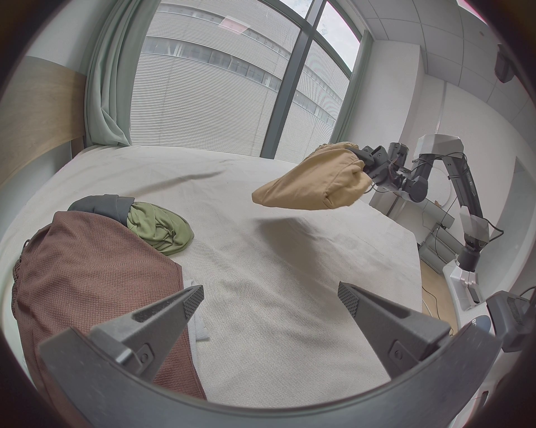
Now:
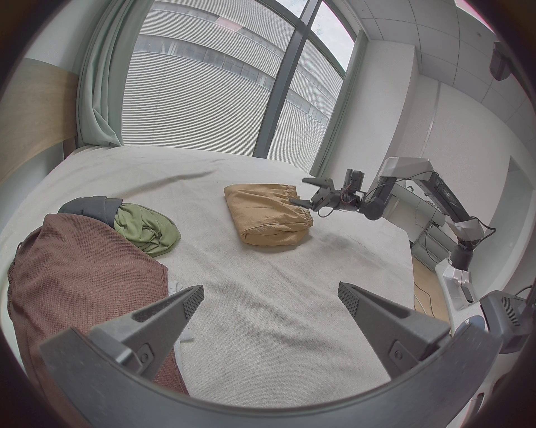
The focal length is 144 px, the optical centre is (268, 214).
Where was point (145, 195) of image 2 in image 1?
[156, 194]
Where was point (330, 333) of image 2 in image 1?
[342, 332]
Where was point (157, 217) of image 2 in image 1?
[170, 215]
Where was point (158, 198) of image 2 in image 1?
[169, 197]
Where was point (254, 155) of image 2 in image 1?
[261, 155]
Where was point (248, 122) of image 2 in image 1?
[255, 123]
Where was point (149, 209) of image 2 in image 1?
[162, 208]
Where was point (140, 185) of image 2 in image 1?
[150, 184]
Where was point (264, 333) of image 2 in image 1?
[279, 331]
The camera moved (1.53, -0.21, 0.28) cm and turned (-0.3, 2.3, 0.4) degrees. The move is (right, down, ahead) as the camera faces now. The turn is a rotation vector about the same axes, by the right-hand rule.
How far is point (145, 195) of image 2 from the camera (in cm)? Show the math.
Match in image 1: (156, 194)
Lens distortion: too large to triangulate
Depth ≈ 31.6 cm
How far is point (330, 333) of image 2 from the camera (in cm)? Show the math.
Match in image 1: (342, 332)
Lens distortion: too large to triangulate
Depth ≈ 17.6 cm
